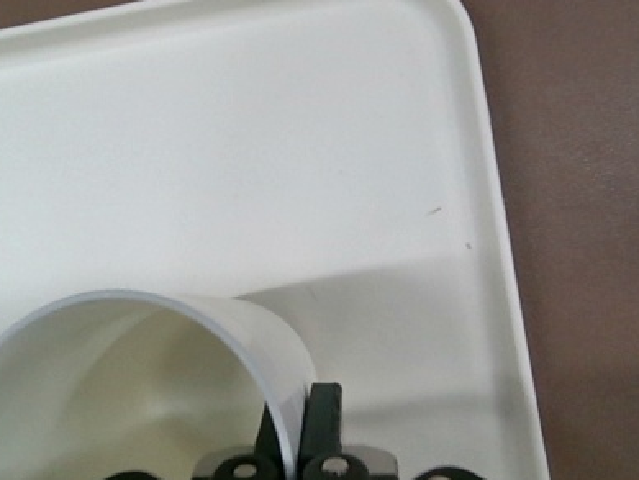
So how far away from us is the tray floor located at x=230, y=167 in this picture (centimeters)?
20.7 cm
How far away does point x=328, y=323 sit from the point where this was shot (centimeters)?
20.1 cm
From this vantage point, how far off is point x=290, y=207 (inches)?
8.0 in
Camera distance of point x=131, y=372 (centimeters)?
19.7 cm
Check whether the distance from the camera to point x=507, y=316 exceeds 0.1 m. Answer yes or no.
Yes
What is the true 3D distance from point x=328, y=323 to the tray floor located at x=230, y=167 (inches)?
2.3 in
